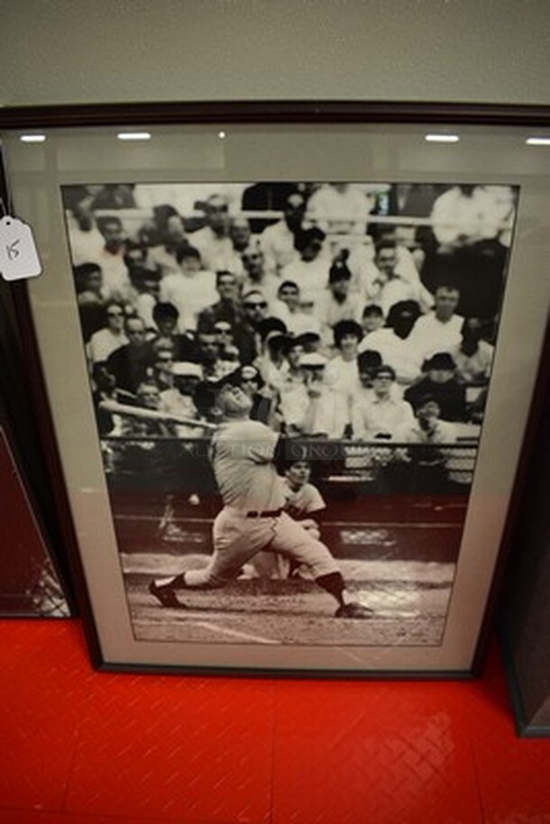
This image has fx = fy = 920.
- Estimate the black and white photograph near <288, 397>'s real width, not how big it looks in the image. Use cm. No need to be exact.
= 53
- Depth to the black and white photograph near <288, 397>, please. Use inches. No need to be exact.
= 49
